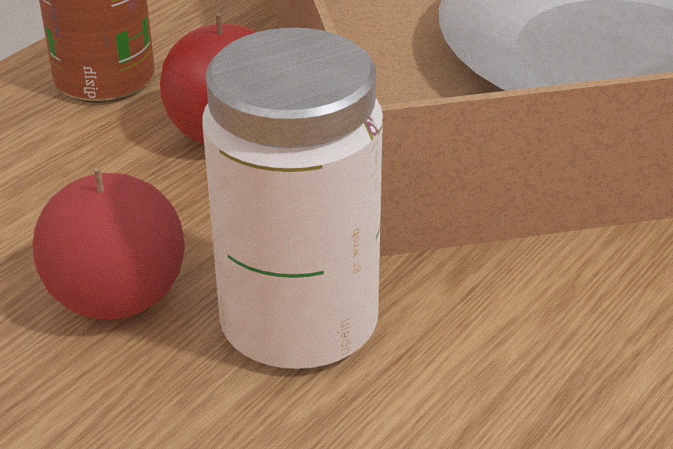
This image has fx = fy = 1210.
**depth of the jar at [294, 194]**
412 millimetres.

**depth of the point at [64, 303]**
475 millimetres.

**depth of the point at [494, 153]**
503 millimetres.

**depth of the point at [346, 64]**
419 millimetres.

**depth of the point at [366, 223]**
437 millimetres.

**depth of the point at [304, 39]**
432 millimetres.

**I want to know how far the point at [476, 68] is from the camera.**
600 millimetres.

**What depth does the camera see the point at [66, 425] at?**
449 millimetres.

